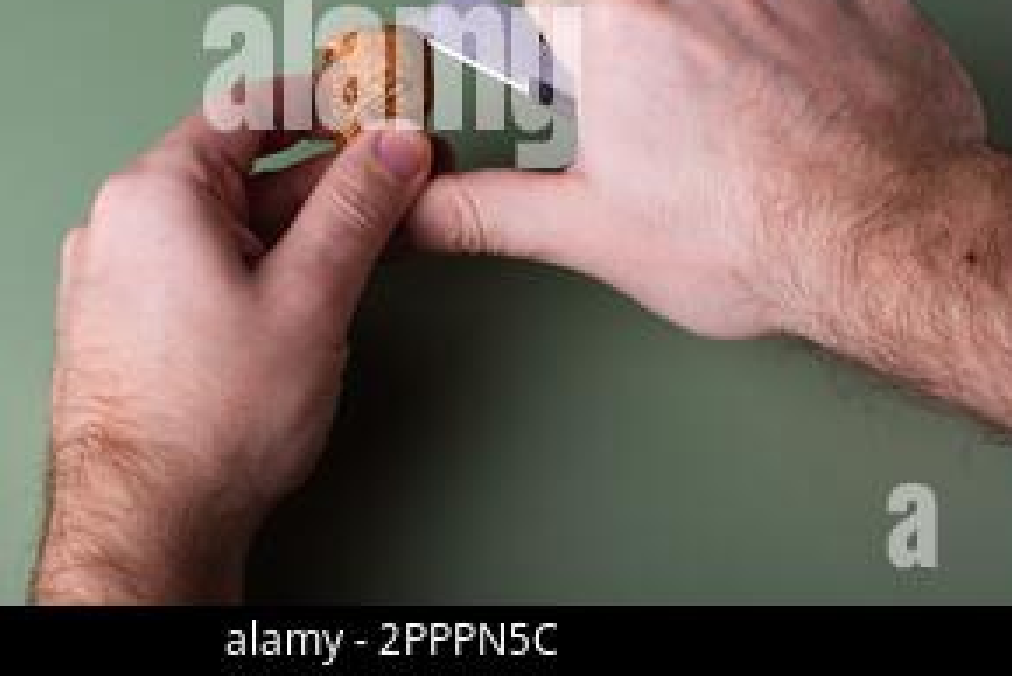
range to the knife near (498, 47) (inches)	25.7
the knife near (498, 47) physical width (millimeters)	20
